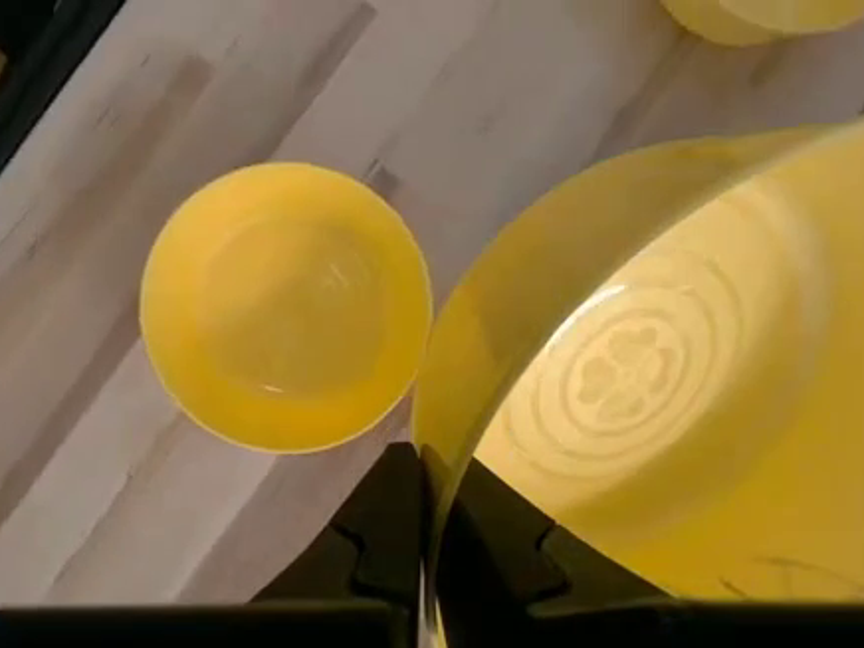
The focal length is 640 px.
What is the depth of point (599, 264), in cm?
8.1
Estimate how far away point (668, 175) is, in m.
0.09
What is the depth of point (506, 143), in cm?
31.3
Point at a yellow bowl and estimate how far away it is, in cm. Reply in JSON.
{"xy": [286, 306], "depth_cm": 30.7}
